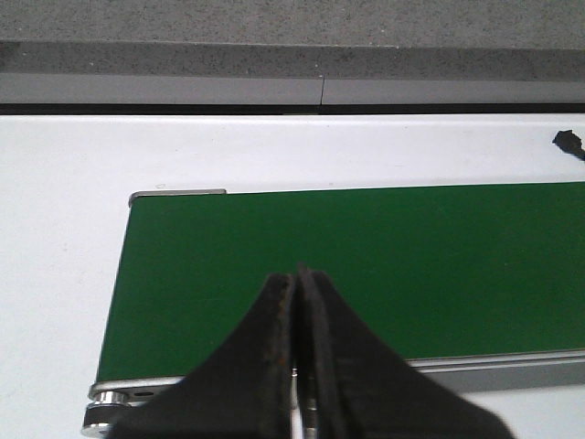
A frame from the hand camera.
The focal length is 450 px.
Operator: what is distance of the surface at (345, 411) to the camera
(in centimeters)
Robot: 6.2 cm
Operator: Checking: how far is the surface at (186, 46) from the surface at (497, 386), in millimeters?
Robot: 422 mm
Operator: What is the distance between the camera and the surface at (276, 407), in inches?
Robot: 2.5 in
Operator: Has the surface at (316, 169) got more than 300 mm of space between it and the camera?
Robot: yes
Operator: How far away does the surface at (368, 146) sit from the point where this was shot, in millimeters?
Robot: 523 mm
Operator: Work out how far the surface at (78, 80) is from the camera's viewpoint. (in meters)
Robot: 0.507 m
